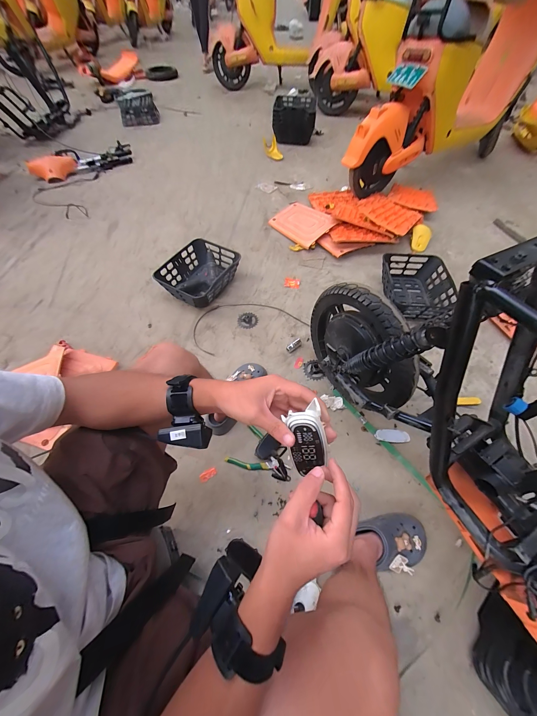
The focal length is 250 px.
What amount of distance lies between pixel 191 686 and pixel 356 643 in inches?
6.82

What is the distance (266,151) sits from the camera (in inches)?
72.90

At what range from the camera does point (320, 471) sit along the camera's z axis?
0.916 feet

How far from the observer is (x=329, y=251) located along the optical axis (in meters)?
1.254

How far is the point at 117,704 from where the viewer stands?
0.272m

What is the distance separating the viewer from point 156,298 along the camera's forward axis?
3.656 ft

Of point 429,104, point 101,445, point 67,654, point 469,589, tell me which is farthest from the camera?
point 429,104

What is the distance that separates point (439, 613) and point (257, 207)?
5.940ft

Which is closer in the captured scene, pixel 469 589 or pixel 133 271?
pixel 469 589

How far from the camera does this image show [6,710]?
0.618 feet

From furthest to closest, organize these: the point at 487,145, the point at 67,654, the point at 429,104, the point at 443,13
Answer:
the point at 487,145 → the point at 429,104 → the point at 443,13 → the point at 67,654

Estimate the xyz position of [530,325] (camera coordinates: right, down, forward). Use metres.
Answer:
(0.299, -0.037, 0.282)

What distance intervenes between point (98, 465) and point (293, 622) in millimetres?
326

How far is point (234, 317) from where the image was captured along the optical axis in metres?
1.069

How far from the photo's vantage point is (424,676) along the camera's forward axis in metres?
0.549

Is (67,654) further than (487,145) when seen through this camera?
No

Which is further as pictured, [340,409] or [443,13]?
[443,13]

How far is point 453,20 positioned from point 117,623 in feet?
7.023

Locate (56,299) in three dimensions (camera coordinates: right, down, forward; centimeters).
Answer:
(-97.4, -26.9, 113.8)

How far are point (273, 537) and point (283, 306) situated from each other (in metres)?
0.949

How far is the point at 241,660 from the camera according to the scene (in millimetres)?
223

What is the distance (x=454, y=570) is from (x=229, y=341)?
957mm

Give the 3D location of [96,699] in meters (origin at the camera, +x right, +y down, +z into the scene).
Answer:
(-0.192, 0.381, 0.276)
